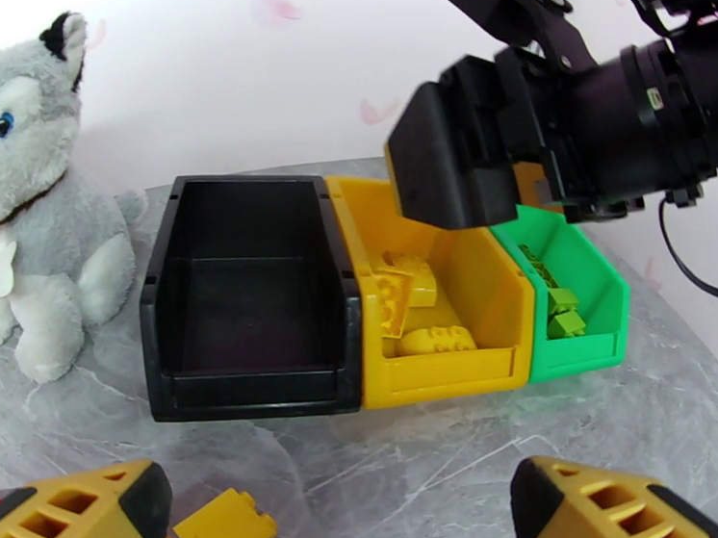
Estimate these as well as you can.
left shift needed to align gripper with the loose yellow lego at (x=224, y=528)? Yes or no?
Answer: yes
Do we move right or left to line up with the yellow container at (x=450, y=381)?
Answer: right
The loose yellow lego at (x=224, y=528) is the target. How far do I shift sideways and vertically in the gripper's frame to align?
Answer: left by 2.3 inches and down by 3.5 inches
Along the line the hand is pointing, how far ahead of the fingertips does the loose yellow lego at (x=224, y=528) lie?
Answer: 1.2 inches
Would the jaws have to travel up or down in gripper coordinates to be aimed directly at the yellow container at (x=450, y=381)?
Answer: down
